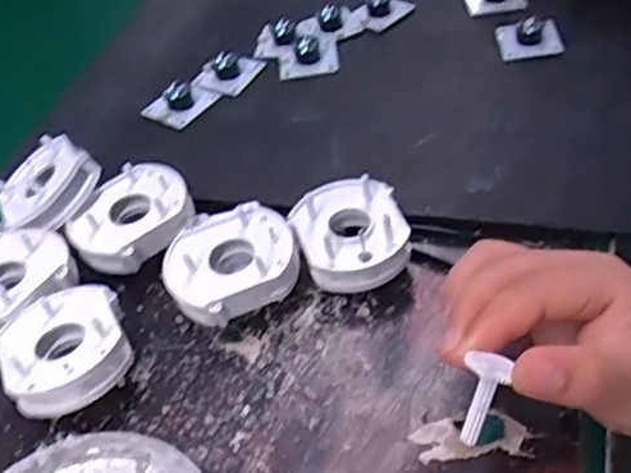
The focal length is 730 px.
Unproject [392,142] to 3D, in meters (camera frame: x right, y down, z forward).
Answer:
(0.053, -0.065, 0.498)

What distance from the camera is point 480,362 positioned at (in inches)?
9.61

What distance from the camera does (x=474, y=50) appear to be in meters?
0.562

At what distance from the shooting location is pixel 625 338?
0.847 feet

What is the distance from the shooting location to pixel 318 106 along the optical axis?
52.8cm

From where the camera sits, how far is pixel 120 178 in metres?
0.448

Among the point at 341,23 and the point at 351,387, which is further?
the point at 341,23

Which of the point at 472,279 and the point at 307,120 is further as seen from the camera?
the point at 307,120

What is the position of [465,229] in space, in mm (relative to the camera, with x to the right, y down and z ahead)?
(88, -4, 421)

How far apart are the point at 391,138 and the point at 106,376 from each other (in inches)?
9.79

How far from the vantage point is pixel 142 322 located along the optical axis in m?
0.418

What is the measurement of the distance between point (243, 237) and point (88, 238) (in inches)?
3.68

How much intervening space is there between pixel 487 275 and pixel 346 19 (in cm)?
37.8

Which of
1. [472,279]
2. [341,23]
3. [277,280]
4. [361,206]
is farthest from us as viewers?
[341,23]

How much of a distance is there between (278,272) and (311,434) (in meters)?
0.085

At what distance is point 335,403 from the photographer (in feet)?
1.189

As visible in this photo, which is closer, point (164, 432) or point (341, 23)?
point (164, 432)

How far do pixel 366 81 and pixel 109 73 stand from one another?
0.203 meters

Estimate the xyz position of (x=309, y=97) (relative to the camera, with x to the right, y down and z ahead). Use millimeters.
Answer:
(-5, -103, 537)

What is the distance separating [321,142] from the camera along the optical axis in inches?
19.61

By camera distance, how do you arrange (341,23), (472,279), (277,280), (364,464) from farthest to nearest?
(341,23) → (277,280) → (364,464) → (472,279)

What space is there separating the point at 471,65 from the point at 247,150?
18.1 centimetres

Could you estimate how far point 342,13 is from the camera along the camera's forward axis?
2.011 feet
